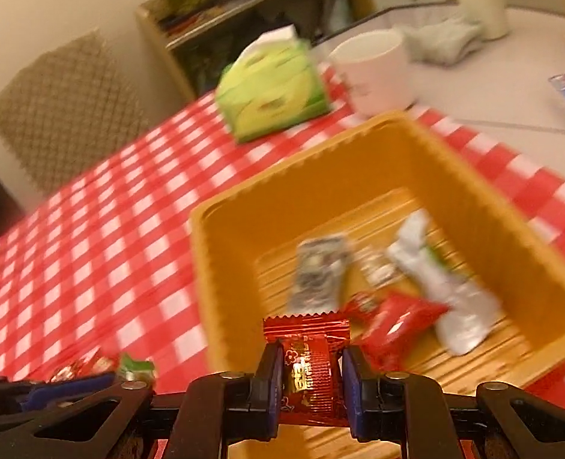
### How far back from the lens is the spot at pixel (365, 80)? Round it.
about 47 centimetres

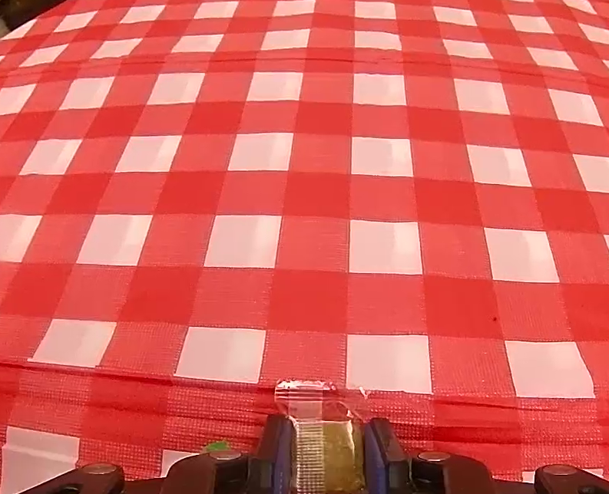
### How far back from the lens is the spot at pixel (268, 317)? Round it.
about 20 centimetres

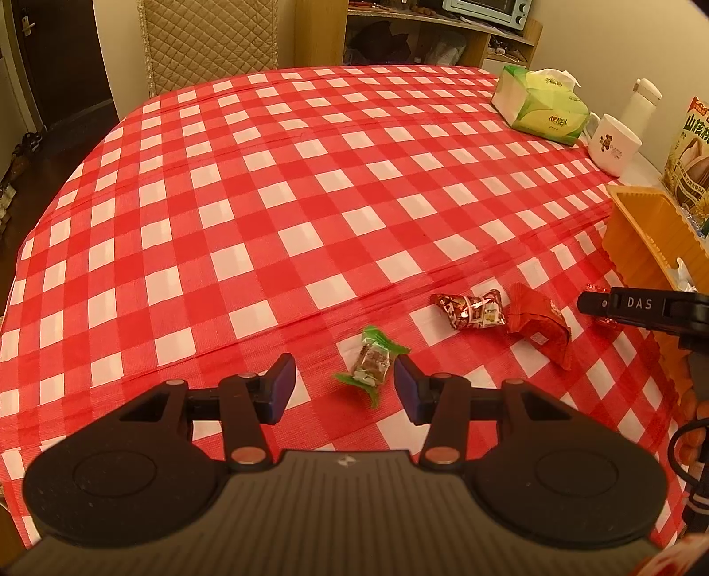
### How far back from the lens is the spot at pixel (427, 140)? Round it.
about 36 centimetres

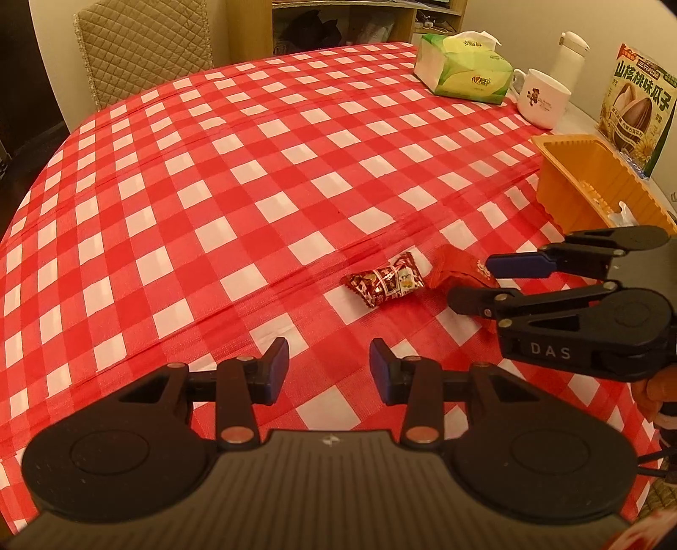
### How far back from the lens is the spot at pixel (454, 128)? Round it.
about 36 centimetres

